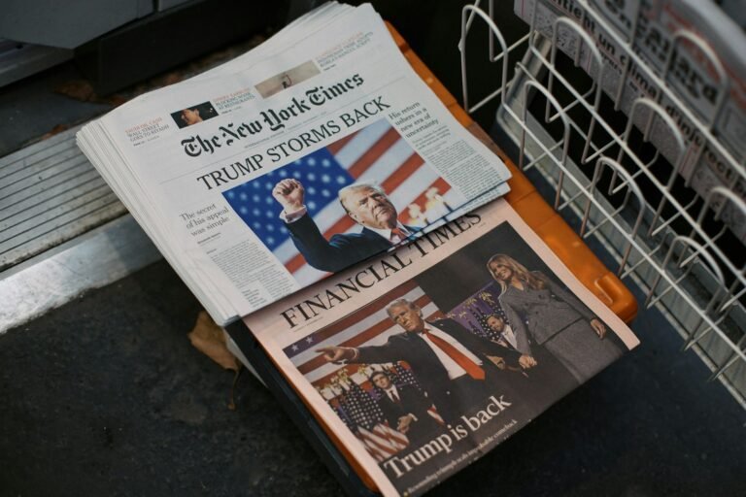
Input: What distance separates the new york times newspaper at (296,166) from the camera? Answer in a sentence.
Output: The scene depth at the new york times newspaper at (296,166) is 4.1 ft.
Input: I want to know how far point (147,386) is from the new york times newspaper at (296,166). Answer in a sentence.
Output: The new york times newspaper at (296,166) lies at a distance from point (147,386) of about 0.9 ft.
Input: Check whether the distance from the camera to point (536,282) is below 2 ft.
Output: No
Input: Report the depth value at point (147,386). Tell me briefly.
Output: Measured from the camera, point (147,386) is 4.4 ft away.
